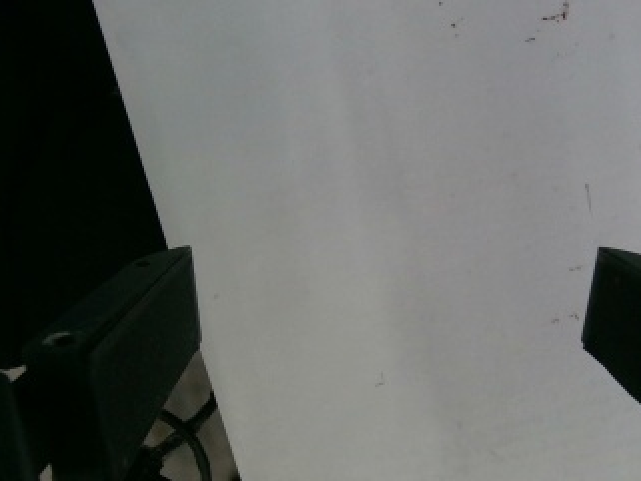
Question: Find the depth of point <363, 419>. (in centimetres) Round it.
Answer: 26 centimetres

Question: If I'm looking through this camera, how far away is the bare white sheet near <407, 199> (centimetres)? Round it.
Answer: 24 centimetres

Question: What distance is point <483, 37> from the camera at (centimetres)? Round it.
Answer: 22 centimetres

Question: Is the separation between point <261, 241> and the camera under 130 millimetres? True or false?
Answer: False

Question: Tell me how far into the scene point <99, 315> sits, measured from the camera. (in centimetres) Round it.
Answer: 7 centimetres

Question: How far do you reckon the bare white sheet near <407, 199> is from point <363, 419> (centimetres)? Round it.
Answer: 13 centimetres

